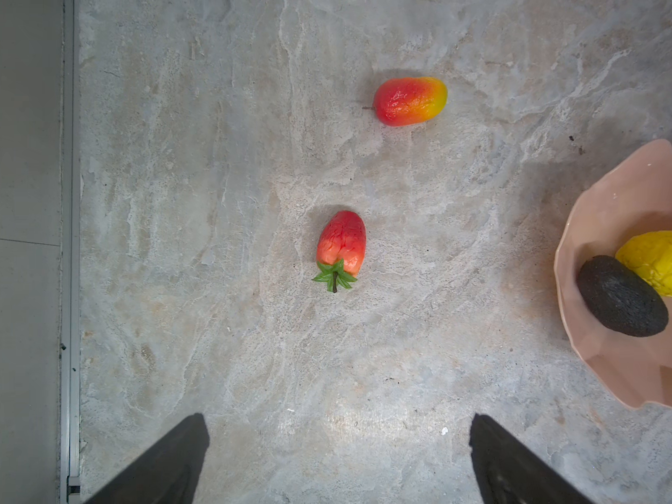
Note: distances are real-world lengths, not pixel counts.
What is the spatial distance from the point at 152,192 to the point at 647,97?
59.1 centimetres

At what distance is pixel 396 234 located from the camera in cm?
32.5

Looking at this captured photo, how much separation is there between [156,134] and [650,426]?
2.138 feet

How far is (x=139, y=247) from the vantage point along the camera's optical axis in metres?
0.32

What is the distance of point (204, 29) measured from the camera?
33.7 centimetres

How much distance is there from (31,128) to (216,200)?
0.22 m

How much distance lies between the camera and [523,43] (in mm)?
341

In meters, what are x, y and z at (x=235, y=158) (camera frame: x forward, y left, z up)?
(0.328, 0.114, 0.099)

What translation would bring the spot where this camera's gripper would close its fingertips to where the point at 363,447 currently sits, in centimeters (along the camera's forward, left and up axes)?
(21.8, -3.1, -15.1)

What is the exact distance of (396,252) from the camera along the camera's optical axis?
324mm

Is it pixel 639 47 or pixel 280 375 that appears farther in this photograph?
pixel 639 47

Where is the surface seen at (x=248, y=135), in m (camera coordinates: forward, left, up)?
(0.330, 0.100, 0.123)

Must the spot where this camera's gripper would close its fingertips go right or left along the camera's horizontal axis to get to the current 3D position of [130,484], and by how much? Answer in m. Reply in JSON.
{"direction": "left", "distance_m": 0.046}

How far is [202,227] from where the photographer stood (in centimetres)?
32.3

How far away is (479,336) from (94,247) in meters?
0.45

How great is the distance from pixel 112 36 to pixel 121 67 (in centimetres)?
3.6

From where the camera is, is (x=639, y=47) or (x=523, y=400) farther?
(x=639, y=47)

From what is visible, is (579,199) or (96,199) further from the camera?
(96,199)

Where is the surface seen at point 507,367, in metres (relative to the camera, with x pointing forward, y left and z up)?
(0.317, -0.197, -0.124)

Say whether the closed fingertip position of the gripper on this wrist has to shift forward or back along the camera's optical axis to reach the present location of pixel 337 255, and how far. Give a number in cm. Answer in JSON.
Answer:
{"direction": "forward", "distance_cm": 18.7}

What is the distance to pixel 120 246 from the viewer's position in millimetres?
321

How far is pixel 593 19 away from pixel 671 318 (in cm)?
34.1

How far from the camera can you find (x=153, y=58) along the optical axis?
0.33m

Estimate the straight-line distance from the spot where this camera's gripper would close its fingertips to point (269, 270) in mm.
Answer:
243

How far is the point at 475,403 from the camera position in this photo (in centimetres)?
31.4
